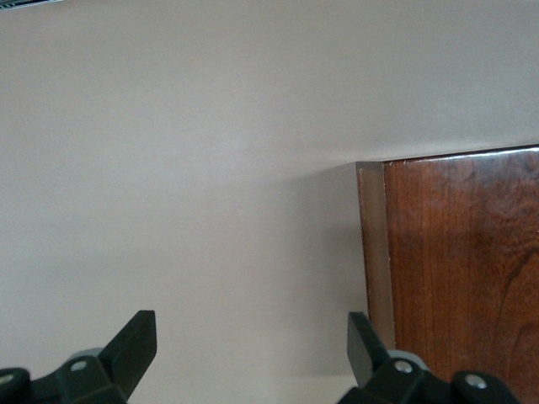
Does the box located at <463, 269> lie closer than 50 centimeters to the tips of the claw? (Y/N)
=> Y
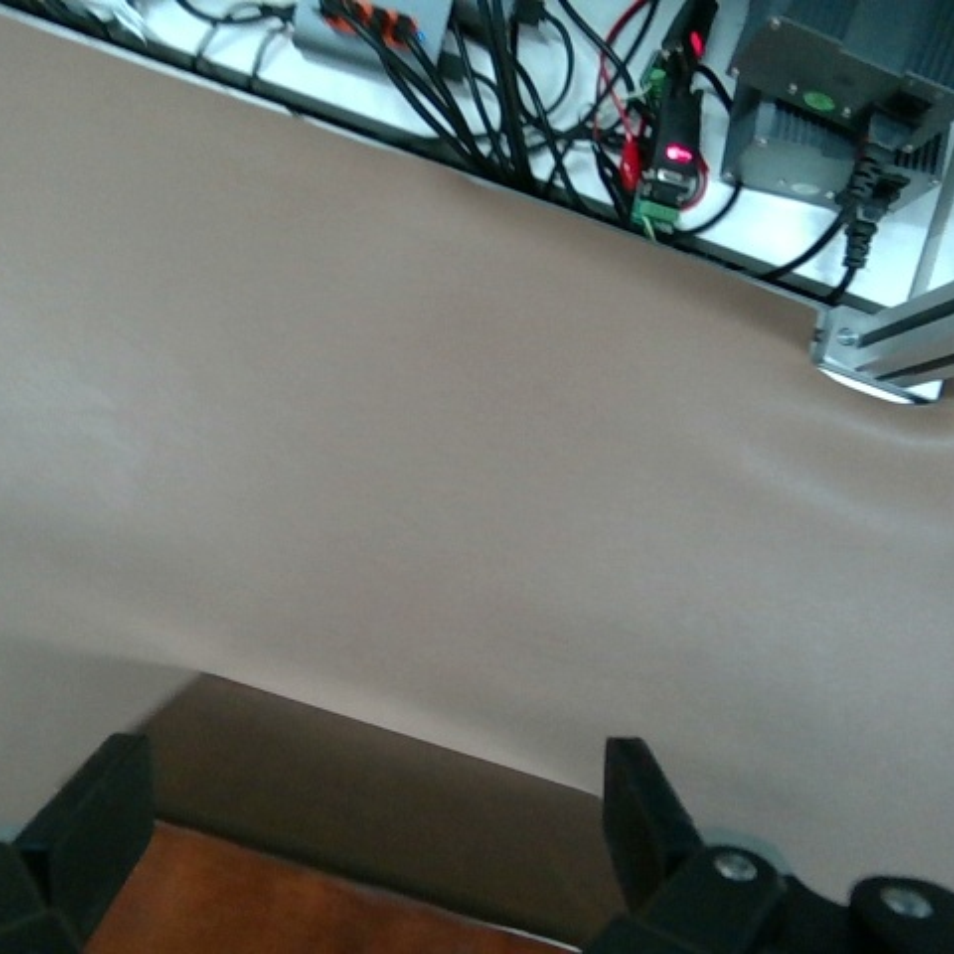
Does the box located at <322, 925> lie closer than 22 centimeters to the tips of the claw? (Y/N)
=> Y
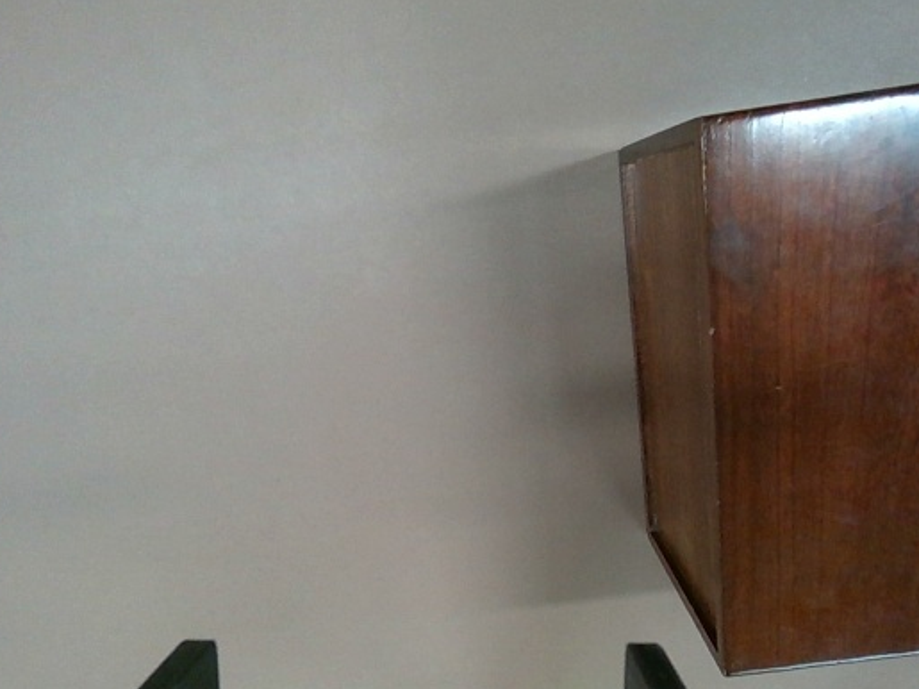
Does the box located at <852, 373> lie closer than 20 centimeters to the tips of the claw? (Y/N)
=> N
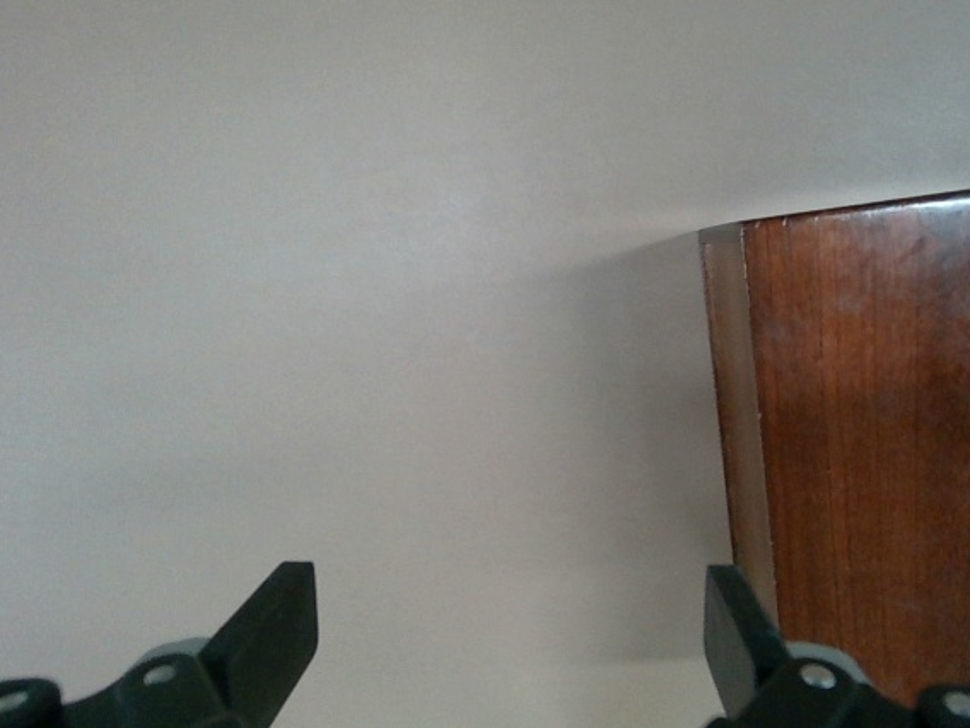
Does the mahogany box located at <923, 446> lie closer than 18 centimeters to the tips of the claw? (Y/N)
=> N
